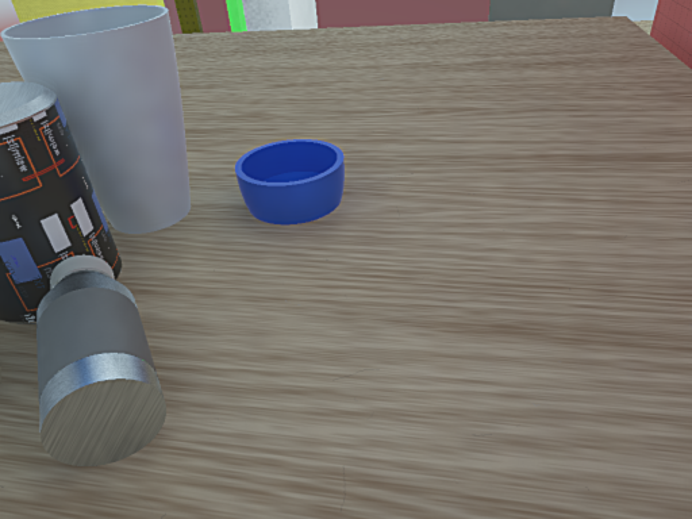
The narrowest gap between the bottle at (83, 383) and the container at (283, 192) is 100 millimeters.
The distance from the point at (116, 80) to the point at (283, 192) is 111 millimeters.
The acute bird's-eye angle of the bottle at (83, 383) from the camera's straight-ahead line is 25°.
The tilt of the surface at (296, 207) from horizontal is 83°.
